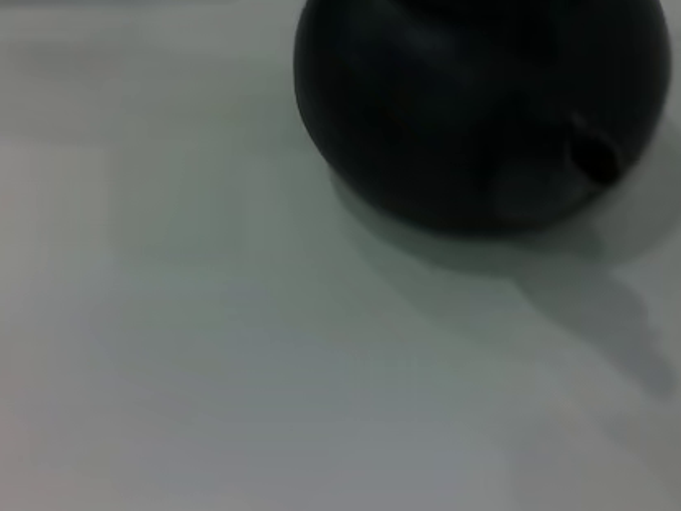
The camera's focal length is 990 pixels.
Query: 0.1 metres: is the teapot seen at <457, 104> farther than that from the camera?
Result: Yes
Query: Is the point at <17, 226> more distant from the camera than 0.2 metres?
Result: Yes
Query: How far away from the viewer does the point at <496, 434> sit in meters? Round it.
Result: 0.30 metres
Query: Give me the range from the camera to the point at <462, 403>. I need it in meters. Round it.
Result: 0.31 metres
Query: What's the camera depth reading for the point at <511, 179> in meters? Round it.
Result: 0.30 metres
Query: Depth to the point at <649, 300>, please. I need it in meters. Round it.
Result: 0.33 metres
